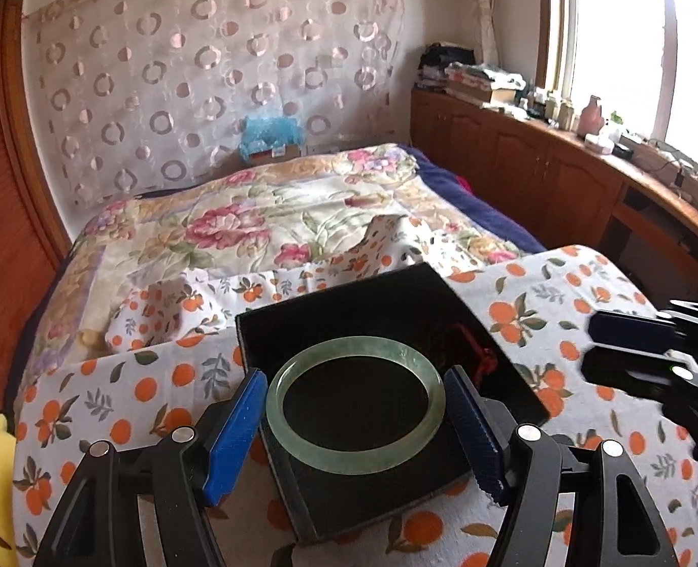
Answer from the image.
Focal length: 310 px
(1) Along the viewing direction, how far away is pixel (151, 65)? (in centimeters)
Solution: about 114.4 cm
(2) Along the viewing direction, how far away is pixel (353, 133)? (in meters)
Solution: about 1.881 m
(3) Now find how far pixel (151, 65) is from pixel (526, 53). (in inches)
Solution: about 84.5 in
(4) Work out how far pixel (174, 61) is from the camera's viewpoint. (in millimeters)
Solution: about 1198 mm
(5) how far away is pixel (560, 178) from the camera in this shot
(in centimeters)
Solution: about 107.2 cm
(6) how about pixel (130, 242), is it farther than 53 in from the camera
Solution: no
